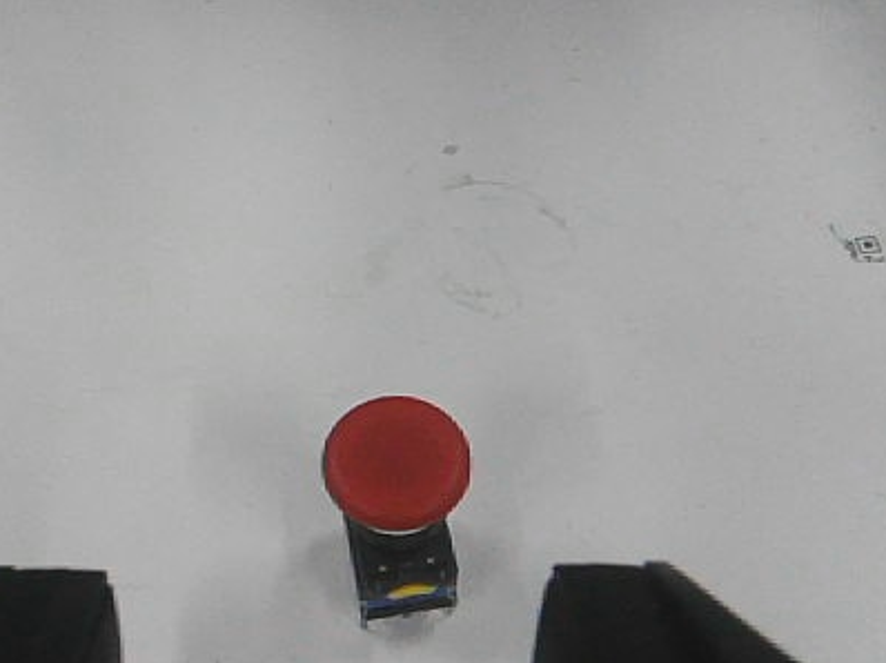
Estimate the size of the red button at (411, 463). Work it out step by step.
Physical size: about 3.7 cm
Edges: (323, 463), (468, 463)
Apparent size = 468 - 323 = 145 px
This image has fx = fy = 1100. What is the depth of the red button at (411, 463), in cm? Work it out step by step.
Distance = focal length * physical size / apparent size = 1100 * 3.7 / 145 = 28.1 cm
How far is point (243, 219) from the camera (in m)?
0.425
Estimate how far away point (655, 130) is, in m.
0.449
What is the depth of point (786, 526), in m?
0.354
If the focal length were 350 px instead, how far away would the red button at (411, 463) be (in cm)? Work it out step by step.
Distance = focal length * physical size / apparent size = 350 * 3.7 / 145 = 8.9 cm
